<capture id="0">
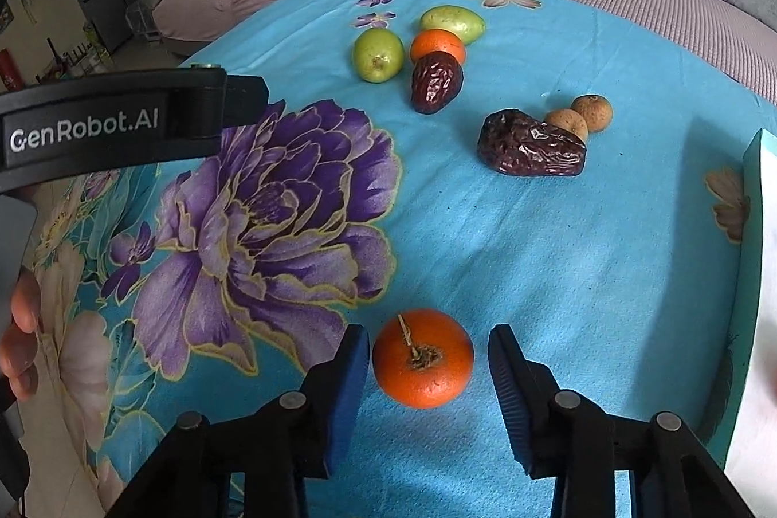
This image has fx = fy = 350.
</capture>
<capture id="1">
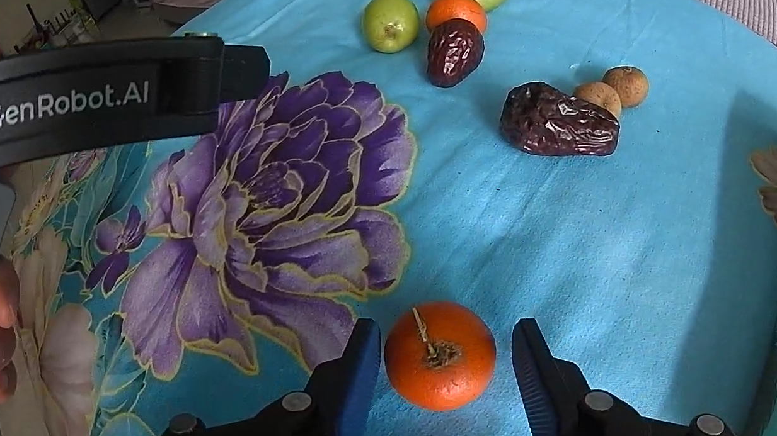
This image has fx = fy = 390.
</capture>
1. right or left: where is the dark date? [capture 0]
right
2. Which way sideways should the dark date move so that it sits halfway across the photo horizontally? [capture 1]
left
